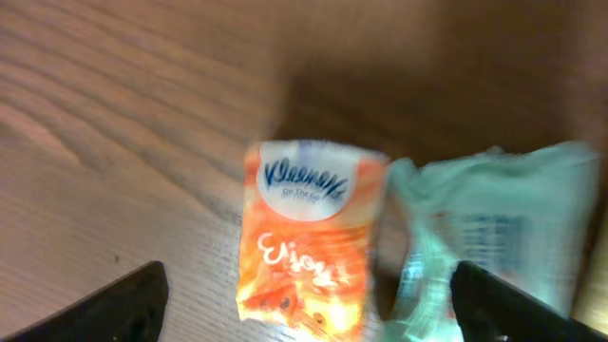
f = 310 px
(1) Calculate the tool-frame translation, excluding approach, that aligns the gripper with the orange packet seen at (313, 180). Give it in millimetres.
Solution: right by 4 millimeters, up by 23 millimeters
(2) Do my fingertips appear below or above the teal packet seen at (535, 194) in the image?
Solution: below
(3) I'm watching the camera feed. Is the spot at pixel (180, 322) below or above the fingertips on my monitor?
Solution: below
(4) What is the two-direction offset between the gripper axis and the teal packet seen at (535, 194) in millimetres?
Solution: right by 86 millimeters, up by 15 millimeters
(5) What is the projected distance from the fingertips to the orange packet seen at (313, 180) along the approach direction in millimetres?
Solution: roughly 23 millimeters
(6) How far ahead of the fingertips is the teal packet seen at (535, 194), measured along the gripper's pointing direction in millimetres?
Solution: roughly 28 millimeters
